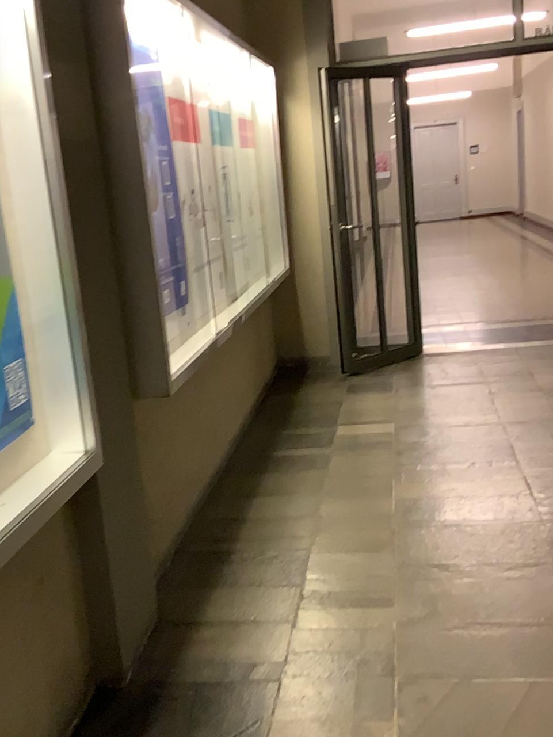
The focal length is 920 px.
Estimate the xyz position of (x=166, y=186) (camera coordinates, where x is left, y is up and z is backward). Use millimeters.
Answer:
(460, 758, -3789)

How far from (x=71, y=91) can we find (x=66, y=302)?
0.64 metres

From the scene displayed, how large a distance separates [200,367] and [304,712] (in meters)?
1.91

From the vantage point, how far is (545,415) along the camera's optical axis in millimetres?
4987

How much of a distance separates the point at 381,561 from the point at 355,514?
502mm

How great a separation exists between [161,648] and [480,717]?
1.04 m

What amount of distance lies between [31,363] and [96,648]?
89 centimetres

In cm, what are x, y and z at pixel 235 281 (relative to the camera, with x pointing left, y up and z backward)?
(22, 46, -485)

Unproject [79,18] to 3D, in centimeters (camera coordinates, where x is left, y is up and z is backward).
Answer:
(58, 104, -268)

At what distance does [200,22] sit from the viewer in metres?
4.71

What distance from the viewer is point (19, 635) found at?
7.30ft

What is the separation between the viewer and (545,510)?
3.77m

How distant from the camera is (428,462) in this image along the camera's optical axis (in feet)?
14.7

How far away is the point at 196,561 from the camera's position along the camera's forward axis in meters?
3.60

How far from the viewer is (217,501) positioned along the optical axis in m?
4.22

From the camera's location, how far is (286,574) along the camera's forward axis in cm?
340

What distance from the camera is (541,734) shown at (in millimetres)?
2329
